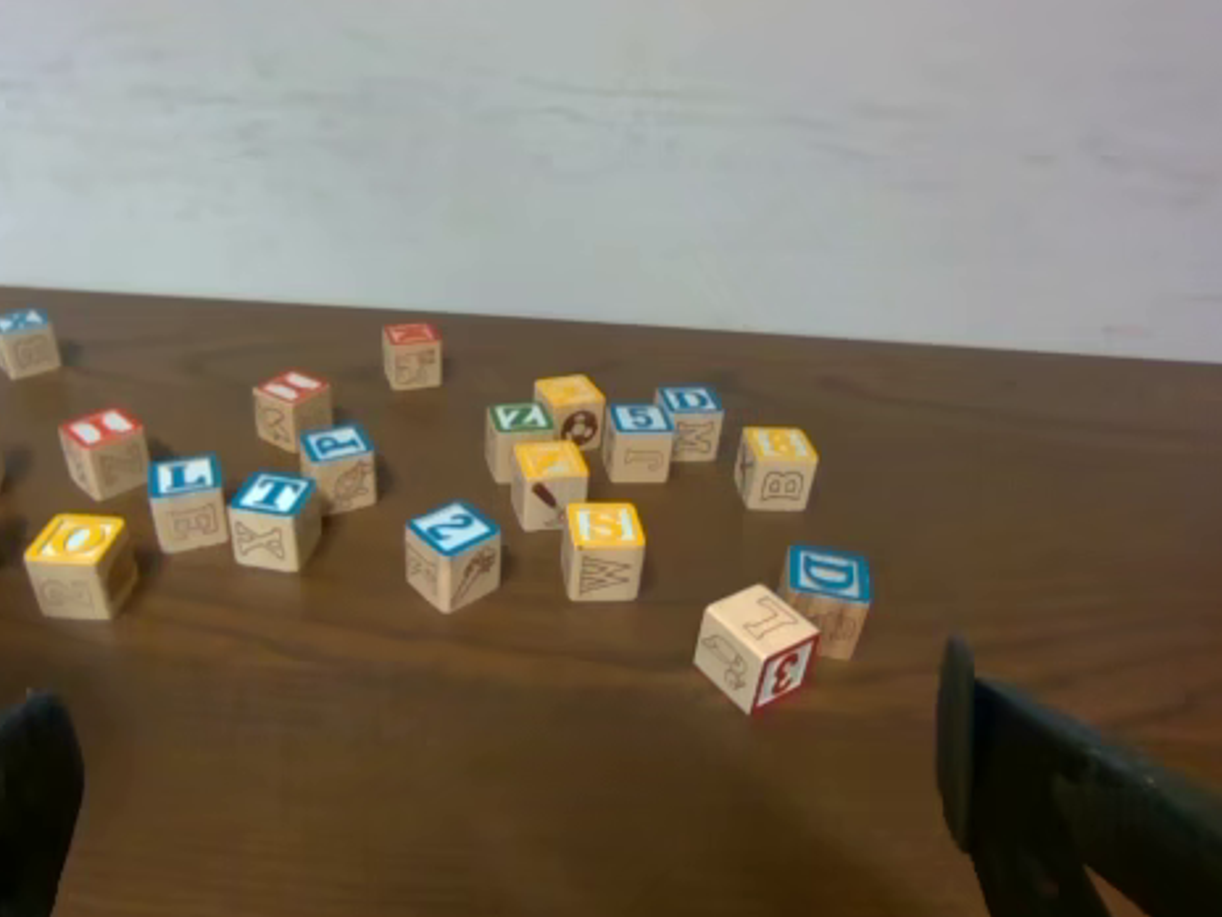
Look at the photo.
<question>Judging by the photo, is the block at (754, 657) more to the left or more to the right than the cube at (80, 557)?</question>
<answer>right</answer>
<question>I'm curious, is the block at (754, 657) wider than 9 centimetres?</question>
<answer>No</answer>
